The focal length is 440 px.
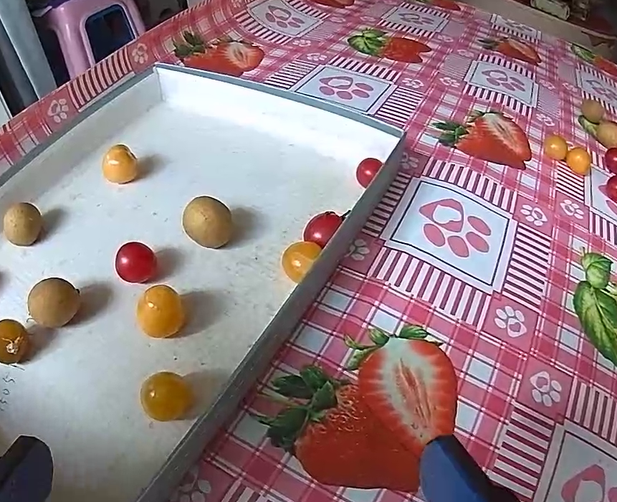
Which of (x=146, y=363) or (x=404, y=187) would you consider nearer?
(x=146, y=363)

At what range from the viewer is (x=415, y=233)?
0.831ft

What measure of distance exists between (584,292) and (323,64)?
0.302m

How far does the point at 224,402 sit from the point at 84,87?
11.01 inches

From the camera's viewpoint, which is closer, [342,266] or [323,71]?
[342,266]

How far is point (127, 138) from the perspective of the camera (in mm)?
308

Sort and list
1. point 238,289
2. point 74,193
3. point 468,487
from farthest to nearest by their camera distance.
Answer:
1. point 74,193
2. point 238,289
3. point 468,487

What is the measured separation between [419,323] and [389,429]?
58 millimetres

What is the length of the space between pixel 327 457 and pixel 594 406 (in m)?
0.145

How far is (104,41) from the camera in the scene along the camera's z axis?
1.271m

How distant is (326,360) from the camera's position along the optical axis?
19.9 cm

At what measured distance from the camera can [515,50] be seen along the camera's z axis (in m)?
0.469

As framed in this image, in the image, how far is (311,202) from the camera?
26.4cm

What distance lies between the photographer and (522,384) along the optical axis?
0.194 metres

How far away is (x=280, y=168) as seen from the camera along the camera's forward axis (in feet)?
0.934

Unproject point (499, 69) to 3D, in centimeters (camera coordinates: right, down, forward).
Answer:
(21.3, -20.1, 42.1)

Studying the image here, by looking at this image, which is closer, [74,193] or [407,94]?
[74,193]

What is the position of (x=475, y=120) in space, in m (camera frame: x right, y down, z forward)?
(0.143, -0.113, 0.344)

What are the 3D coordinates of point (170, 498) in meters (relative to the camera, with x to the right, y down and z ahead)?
(-0.054, 0.101, 0.153)

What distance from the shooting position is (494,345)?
0.682ft

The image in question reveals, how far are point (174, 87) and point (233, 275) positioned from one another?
7.60 inches

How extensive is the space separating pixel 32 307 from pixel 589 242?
1.118 feet

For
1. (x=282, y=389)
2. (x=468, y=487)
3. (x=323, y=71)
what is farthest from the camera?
(x=323, y=71)
